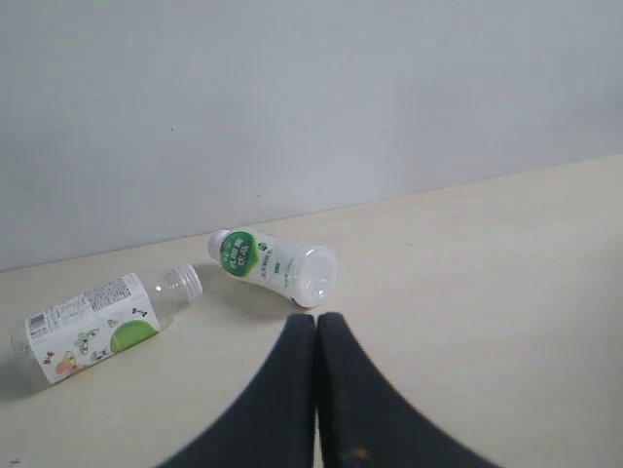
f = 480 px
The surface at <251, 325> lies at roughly 49.6 cm from the camera.
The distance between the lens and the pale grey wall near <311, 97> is 62.9 cm.
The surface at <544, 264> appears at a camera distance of 48.4 cm.
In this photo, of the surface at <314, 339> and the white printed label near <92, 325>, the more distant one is the white printed label near <92, 325>.
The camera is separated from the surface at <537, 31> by 59.2 cm.
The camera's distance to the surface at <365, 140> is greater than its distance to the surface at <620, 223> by 13.6 cm.
